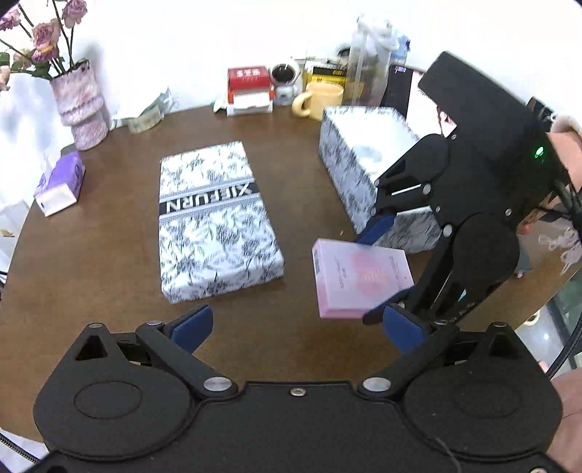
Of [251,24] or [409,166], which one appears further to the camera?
[251,24]

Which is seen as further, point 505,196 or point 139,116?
point 139,116

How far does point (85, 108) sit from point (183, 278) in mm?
556

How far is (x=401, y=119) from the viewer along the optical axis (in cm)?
46.5

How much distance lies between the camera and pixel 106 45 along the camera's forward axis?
1.398 ft

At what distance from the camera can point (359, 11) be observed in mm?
545

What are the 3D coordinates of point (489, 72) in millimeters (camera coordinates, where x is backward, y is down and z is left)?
(-747, -690, -790)

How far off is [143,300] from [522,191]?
41.0 centimetres

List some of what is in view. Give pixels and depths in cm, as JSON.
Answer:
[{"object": "floral lid", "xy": [214, 221], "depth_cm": 36.3}]

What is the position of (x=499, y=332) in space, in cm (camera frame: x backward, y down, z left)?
(-7.7, 3.5, -7.6)

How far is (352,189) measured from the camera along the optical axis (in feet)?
1.317

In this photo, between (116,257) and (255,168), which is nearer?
(116,257)

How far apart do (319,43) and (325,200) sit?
0.509m

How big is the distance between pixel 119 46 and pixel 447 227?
79.6 centimetres

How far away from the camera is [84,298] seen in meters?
0.310

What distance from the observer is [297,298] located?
1.128 feet

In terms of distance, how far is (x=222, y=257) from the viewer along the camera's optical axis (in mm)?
329

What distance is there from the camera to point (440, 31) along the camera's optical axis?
607 mm
